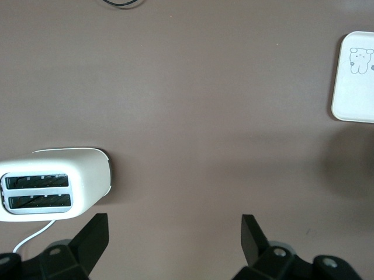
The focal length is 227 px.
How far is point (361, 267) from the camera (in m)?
0.637
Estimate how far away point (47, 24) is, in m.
0.565
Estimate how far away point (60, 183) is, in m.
0.467
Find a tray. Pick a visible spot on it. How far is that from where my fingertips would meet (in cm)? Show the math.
Where the fingertips would meet: at (174, 228), depth ≈ 16.4 cm
Tray: at (354, 78), depth ≈ 57.7 cm
Ahead = object depth - fingertip depth = 57.7 - 16.4 = 41.3 cm
Right of the fingertips ≈ 43.6 cm
Down from the fingertips ≈ -22.6 cm
Distance = √(ahead² + right² + down²) = √(41.3² + 43.6² + (-22.6)²) = 64.2 cm
